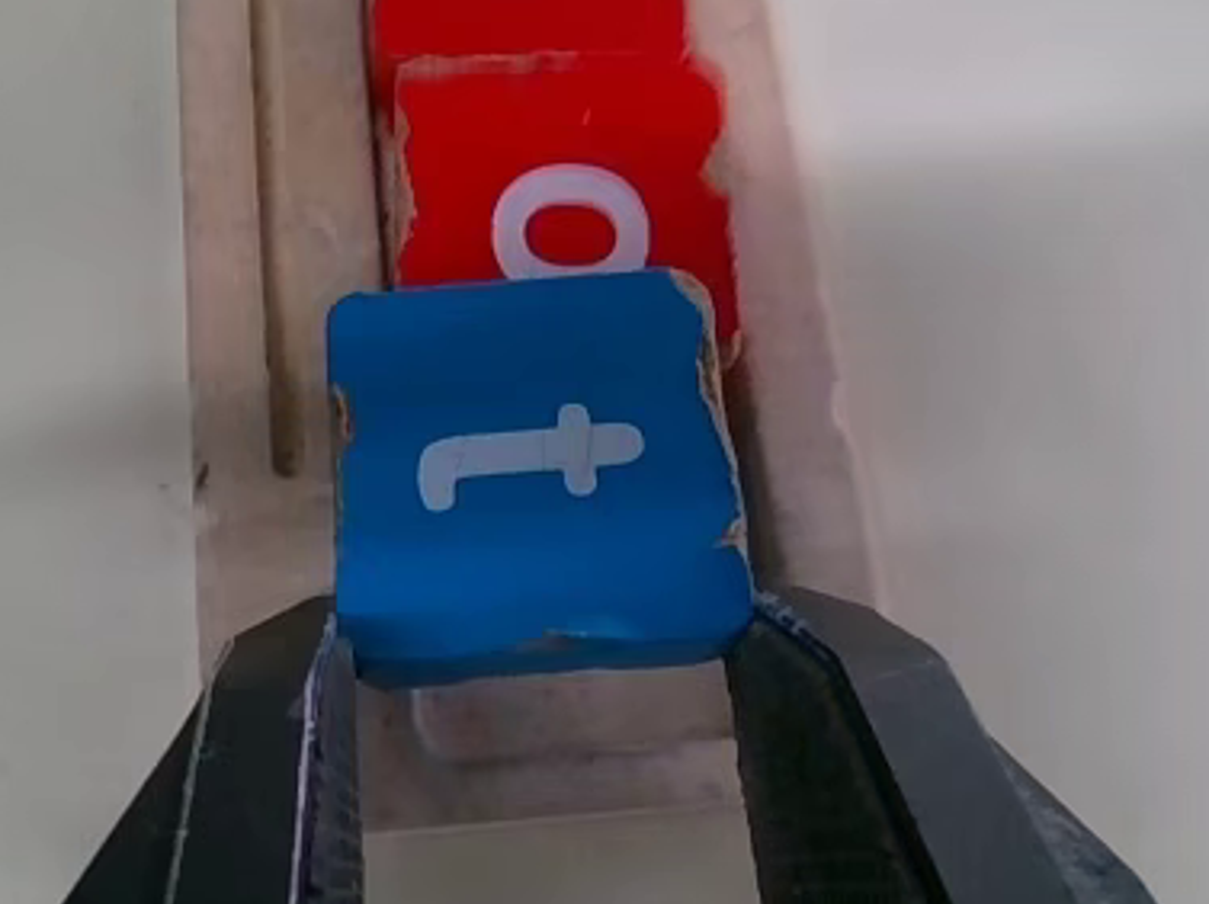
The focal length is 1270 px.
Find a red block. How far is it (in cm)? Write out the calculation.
Pixel: (543, 168)
Edge pixels: (392, 208), (726, 208)
Span in the image = 726 - 392 = 334 px
True span: about 3.1 cm
Depth = focal length * true span / span in the image = 1270 * 3.1 / 334 = 11.8 cm
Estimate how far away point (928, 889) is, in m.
0.06
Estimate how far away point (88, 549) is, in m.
0.12
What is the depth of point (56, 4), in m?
0.14
